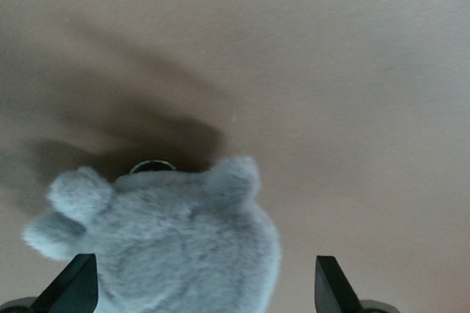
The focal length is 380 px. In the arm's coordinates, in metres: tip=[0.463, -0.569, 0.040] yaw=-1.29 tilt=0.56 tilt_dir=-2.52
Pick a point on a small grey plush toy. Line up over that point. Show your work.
Small grey plush toy: pixel (184, 243)
Where the gripper would land: (205, 277)
Error right in the picture ~ -0.007 m
Error up in the picture ~ 0.024 m
Picture right, in the arm's axes = (cos(yaw), sin(yaw)) = (cos(-1.29), sin(-1.29)) = (0.277, -0.961)
Picture up, in the arm's axes = (-sin(yaw), cos(yaw)) = (0.961, 0.277)
Move = error right * picture right + error up * picture up = -0.007 * (0.277, -0.961) + 0.024 * (0.961, 0.277) = (0.021, 0.013) m
Target = tip + move = (0.463, -0.569) + (0.021, 0.013) = (0.484, -0.556) m
Length of the move = sqrt(0.021**2 + 0.013**2) = 0.025 m
Already lined up (within 0.02 m)? 0.025 >= 0.02, so no
